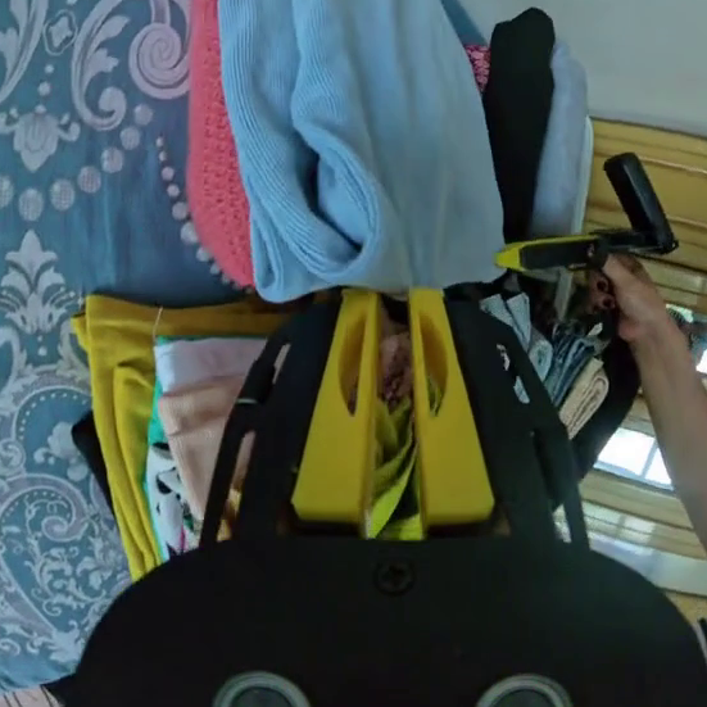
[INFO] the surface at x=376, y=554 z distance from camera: 5.5 centimeters
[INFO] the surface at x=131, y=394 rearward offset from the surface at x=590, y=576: 28.2 centimeters
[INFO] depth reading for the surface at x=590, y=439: 63.5 centimeters
